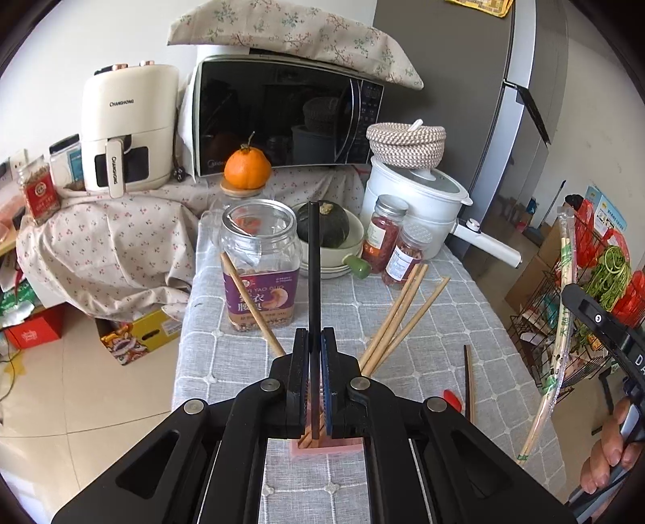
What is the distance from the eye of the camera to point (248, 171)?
369 millimetres

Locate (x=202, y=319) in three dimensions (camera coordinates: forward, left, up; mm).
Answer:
(343, 170, -71)

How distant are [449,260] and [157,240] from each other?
0.70m

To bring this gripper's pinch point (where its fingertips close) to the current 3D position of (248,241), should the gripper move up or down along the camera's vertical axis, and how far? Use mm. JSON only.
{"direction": "up", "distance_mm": 68}

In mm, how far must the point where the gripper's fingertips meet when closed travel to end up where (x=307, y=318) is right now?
254

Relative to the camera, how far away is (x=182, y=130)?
1.379 ft

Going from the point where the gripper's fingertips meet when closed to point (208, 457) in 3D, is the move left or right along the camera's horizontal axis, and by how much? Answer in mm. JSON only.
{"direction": "left", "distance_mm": 32}

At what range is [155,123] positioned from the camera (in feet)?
1.19

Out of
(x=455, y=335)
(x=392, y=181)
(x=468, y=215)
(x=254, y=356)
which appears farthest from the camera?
(x=468, y=215)

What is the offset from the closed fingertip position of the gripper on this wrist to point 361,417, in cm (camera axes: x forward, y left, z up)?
(-6.2, -1.5, -1.2)

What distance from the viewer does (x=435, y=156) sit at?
1.381 ft

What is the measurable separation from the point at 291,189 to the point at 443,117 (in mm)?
508

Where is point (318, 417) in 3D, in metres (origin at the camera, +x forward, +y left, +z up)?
(0.121, -0.002, -0.081)

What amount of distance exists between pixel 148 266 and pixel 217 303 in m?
0.27

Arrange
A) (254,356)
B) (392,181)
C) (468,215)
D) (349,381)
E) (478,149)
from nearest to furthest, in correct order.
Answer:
(349,381) < (254,356) < (392,181) < (478,149) < (468,215)

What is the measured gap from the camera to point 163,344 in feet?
1.96

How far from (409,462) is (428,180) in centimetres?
54.0

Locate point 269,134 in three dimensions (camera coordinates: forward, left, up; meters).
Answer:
(0.465, 0.097, 0.296)

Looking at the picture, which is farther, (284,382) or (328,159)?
(328,159)

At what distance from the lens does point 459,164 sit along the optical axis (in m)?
0.57

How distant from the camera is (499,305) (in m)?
0.99

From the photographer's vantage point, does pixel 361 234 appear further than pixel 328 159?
No

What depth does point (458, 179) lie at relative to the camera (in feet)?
1.95

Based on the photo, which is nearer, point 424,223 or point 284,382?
point 284,382

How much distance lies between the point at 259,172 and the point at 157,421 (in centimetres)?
62.2

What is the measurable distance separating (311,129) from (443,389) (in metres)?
0.58

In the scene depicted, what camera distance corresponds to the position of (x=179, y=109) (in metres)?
0.42
